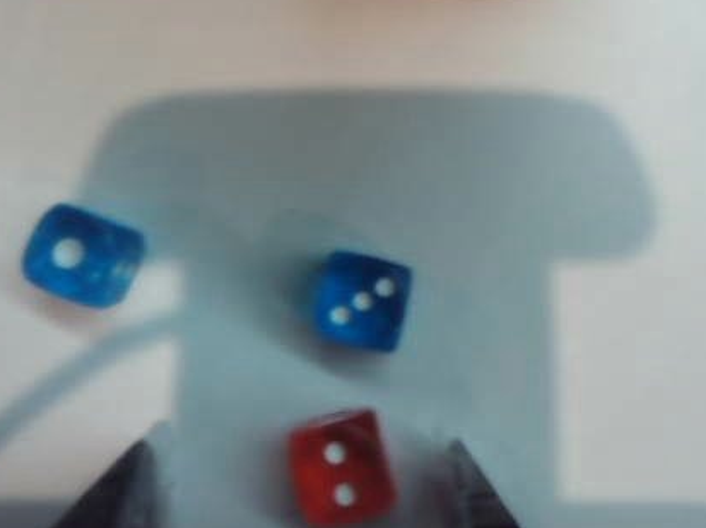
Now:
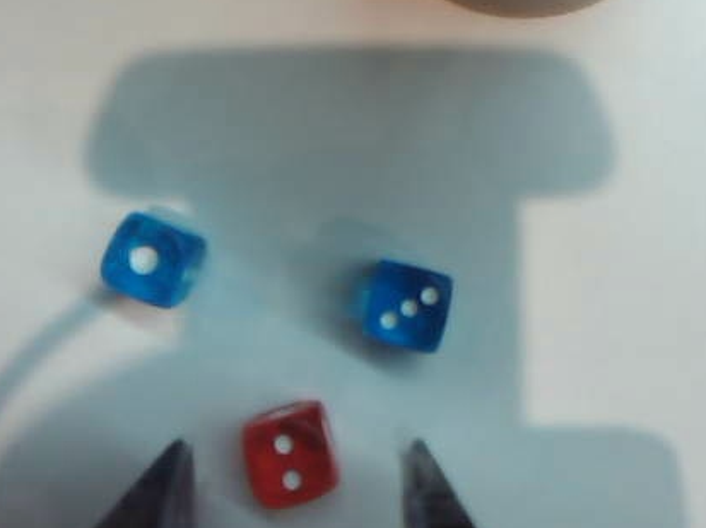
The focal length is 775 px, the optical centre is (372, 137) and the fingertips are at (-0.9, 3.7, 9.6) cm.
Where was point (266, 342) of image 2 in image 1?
[208, 343]
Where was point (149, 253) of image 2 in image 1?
[74, 246]
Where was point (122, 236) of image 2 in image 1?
[45, 229]
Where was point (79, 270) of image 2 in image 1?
out of view
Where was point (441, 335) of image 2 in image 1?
[401, 331]
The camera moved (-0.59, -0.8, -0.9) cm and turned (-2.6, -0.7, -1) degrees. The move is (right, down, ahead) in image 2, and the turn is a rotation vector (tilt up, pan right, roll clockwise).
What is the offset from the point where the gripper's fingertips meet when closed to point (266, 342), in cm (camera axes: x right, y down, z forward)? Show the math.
Same point in image 1: (208, 343)
Lens distortion: small
Without the rotation = (208, 343) rotated by (2.6, 0.7, 1) degrees = (216, 303)
Parallax in x = 216 - 266 = -50 px
Pixels from centre = 216 - 372 = -156 px
Depth = (focal length * move right - pixels from centre * move ahead) / parallax = (775 * (-0.59) - (-156) * (-0.9)) / (-50) = (-457.25 - 140.4) / (-50) = -597.65 / (-50) = 12.0 cm
Right of the camera = (x - centre x) * depth / focal length = (266 - 372) * 12.0 / 775 = -1.6 cm
Down from the camera = (y - centre y) * depth / focal length = (342 - 137) * 12.0 / 775 = 3.2 cm
From the fingertips = (right, down, depth) - fingertips = (-1.6, 3.2, 12.0) - (-0.9, 3.7, 9.6) = (-0.7, -0.5, 2.4) cm
If I closed now, would that point be between the fingertips? no
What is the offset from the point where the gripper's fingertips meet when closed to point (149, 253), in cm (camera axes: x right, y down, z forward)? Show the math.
Same point in image 1: (74, 246)
Lens distortion: small
Without the rotation = (74, 246) rotated by (2.6, 0.7, 1) degrees = (85, 205)
Parallax in x = 85 - 149 = -64 px
Pixels from centre = 85 - 372 = -287 px
Depth = (focal length * move right - pixels from centre * move ahead) / parallax = (775 * (-0.59) - (-287) * (-0.9)) / (-64) = (-457.25 - 258.3) / (-64) = -715.55 / (-64) = 11.2 cm
Right of the camera = (x - centre x) * depth / focal length = (149 - 372) * 11.2 / 775 = -3.2 cm
Down from the camera = (y - centre y) * depth / focal length = (253 - 137) * 11.2 / 775 = 1.7 cm
From the fingertips = (right, down, depth) - fingertips = (-3.2, 1.7, 11.2) - (-0.9, 3.7, 9.6) = (-2.3, -2.0, 1.6) cm
If I closed now, would that point be between the fingertips? no
